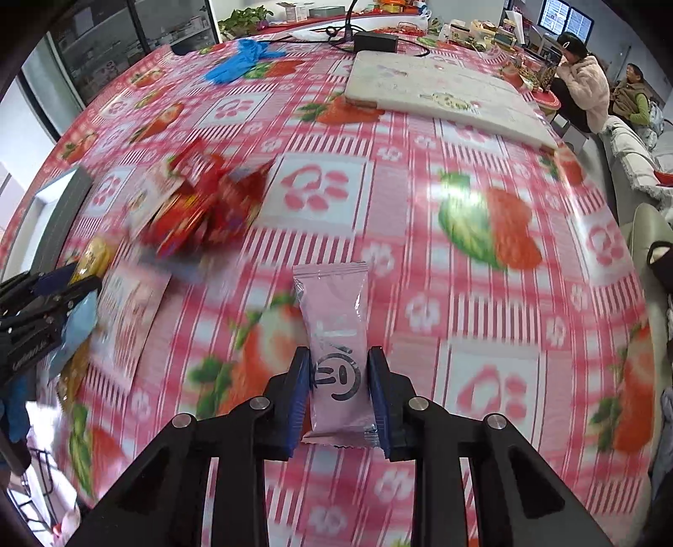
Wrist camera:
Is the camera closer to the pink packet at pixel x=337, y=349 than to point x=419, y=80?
Yes
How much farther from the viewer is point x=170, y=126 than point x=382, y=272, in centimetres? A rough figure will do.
8 cm
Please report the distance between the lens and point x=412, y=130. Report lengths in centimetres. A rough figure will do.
19 cm
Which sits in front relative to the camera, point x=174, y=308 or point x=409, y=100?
Point x=174, y=308
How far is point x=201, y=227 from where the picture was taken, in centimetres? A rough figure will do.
14 cm
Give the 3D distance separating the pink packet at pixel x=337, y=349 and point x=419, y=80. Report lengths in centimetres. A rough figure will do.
30 cm
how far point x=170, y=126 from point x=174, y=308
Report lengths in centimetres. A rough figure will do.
25 cm
